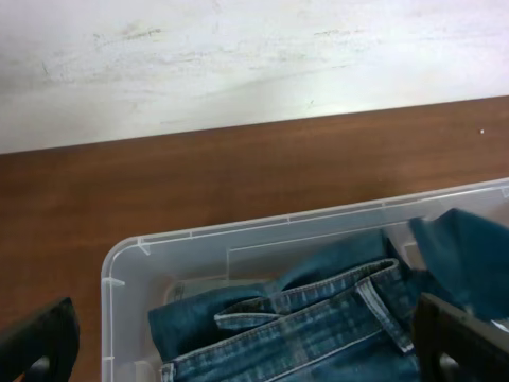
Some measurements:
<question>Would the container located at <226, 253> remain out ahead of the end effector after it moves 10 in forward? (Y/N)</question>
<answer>N</answer>
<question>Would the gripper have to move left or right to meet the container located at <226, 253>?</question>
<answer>Left</answer>
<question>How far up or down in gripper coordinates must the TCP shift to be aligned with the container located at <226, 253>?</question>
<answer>4.6 in down</answer>
